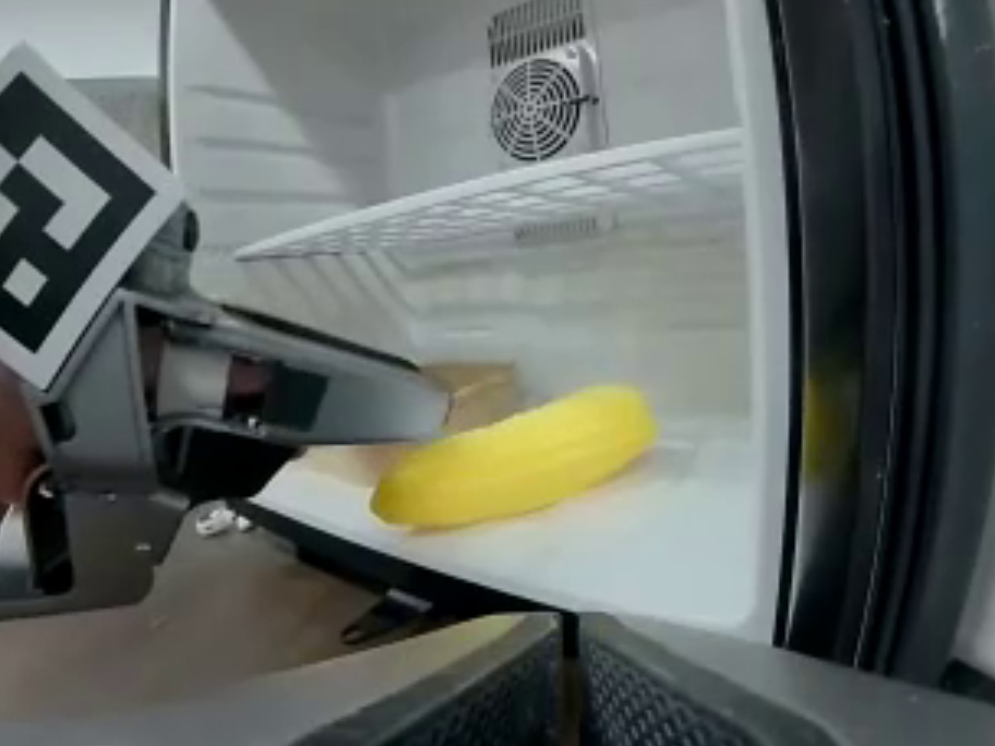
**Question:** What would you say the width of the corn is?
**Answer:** 5.2cm.

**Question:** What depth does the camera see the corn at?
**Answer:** 25.1cm.

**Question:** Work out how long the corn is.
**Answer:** 15.9cm.

